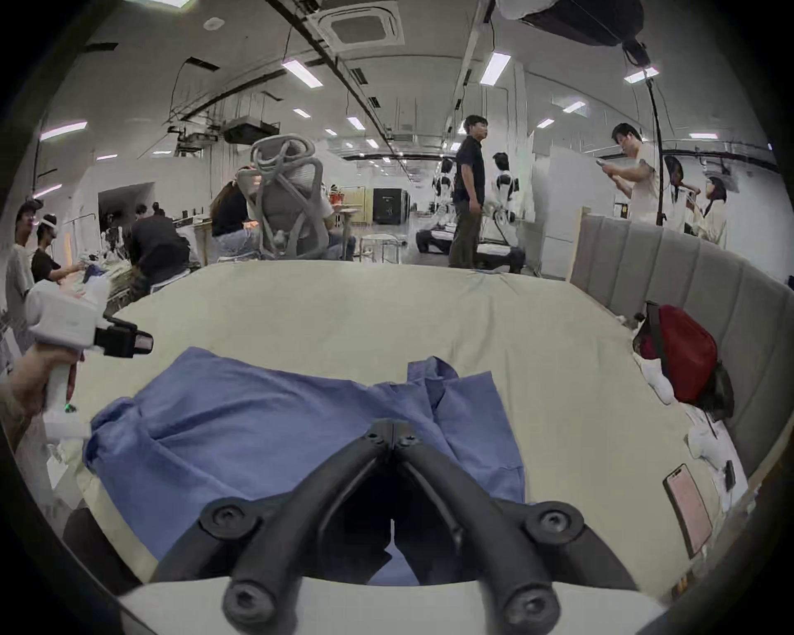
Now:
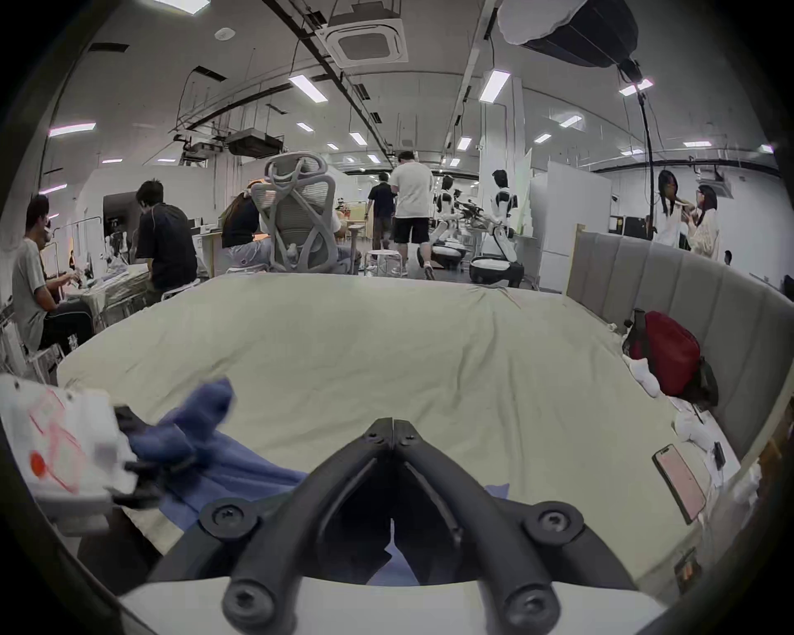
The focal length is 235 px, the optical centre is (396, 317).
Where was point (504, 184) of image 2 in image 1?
[505, 167]
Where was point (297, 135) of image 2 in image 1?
[294, 122]
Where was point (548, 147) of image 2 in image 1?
[551, 132]
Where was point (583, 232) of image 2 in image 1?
[589, 216]
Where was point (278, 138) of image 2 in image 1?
[274, 125]
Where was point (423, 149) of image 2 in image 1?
[423, 133]
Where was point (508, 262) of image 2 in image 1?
[509, 247]
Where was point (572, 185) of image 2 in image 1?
[575, 169]
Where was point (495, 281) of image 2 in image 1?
[495, 267]
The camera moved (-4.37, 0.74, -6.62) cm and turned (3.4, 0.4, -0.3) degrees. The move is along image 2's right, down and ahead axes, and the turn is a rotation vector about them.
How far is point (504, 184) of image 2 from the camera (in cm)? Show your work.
In image 1: (505, 167)
Lens distortion: too large to triangulate
Depth by eye ≈ 245.6 cm
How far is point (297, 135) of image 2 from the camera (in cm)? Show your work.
In image 1: (294, 122)
Lens distortion: too large to triangulate
Depth by eye ≈ 546.3 cm
